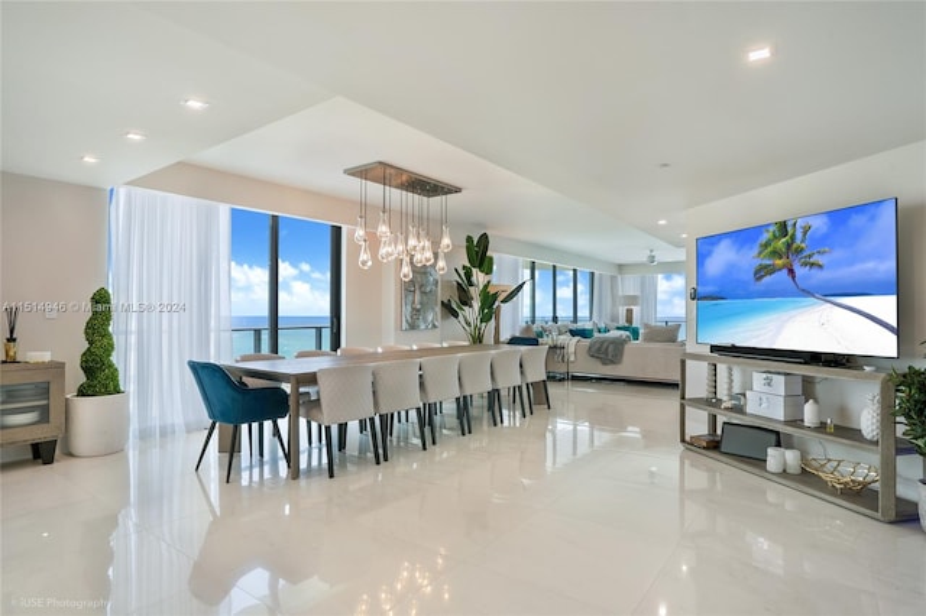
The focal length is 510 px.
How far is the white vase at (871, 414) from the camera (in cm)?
302.8
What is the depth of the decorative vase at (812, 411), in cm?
342.4
